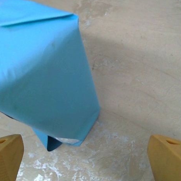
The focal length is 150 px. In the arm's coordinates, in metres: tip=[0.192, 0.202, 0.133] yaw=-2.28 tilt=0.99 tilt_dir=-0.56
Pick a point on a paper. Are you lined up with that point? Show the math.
Paper: at (39, 80)
Going straight down, the gripper lands at: (106, 157)
Offset right in the picture ≈ -0.024 m
Offset up in the picture ≈ 0.034 m
Picture right, in the arm's axes = (cos(yaw), sin(yaw)) = (cos(-2.28), sin(-2.28)) = (-0.651, -0.759)
Picture up, in the arm's axes = (-sin(yaw), cos(yaw)) = (0.759, -0.651)
Move = offset right × picture right + offset up × picture up = -0.024 × (-0.651, -0.759) + 0.034 × (0.759, -0.651) = (0.041, -0.004) m
New position = tip + move = (0.192, 0.202) + (0.041, -0.004) = (0.233, 0.198) m
Distance to move = √(0.041² + (-0.004)²) = 0.041 m
Lined up (within 0.02 m)? 0.041 ≥ 0.02, so no
